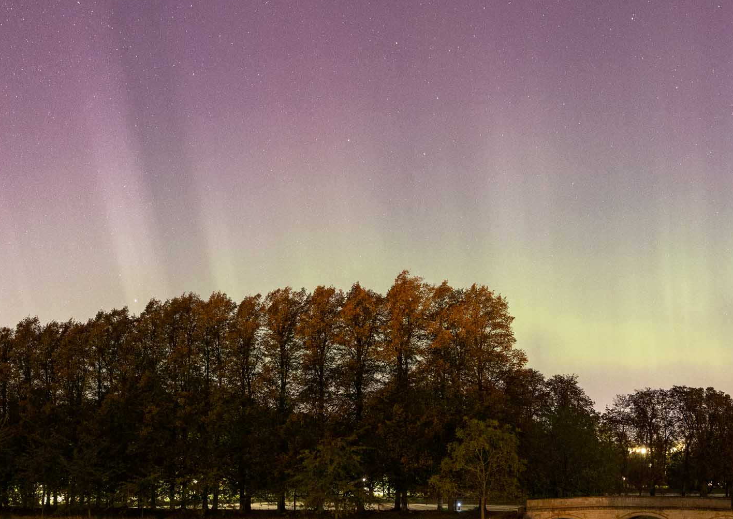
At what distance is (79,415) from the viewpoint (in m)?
79.7

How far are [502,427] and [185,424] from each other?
2665 cm

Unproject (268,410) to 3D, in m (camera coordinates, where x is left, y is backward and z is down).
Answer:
(8.28, -73.07, 12.90)

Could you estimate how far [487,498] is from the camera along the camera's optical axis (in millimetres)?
68101

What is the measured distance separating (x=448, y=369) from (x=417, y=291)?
7.14m

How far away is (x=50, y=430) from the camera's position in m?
80.0

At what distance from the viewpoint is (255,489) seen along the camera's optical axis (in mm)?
71765

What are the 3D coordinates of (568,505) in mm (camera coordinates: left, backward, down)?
(-16778, -69797, 20541)

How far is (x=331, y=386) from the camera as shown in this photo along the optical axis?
2906 inches

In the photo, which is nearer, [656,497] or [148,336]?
[656,497]

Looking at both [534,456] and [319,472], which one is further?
[534,456]

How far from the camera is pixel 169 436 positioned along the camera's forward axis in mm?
74051

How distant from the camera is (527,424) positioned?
7576 cm

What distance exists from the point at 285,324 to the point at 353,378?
26.4 feet

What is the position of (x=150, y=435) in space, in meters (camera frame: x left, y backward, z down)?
(18.42, -74.03, 15.14)

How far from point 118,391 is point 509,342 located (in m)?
34.9

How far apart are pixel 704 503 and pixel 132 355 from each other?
51.0 meters

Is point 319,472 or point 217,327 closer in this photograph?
point 319,472

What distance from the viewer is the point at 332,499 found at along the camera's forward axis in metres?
63.9

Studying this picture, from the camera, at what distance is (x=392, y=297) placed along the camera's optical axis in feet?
239

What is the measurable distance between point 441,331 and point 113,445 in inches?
1198
